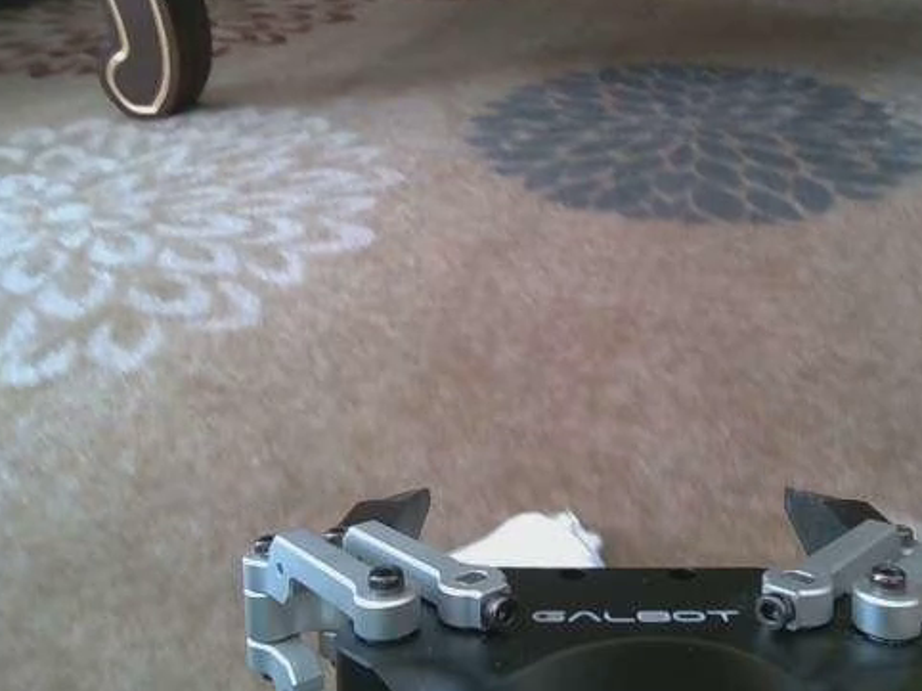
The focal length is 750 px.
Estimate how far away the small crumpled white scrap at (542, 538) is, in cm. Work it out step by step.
Real span ≈ 4.2 cm
Edges: (479, 538), (601, 538)
Apparent span = 601 − 479 = 122 px
Depth = focal length × real span ÷ apparent span = 750 × 4.2 ÷ 122 = 25.8 cm
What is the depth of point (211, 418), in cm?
33.7
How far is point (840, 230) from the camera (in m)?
0.472
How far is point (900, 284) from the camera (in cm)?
41.8
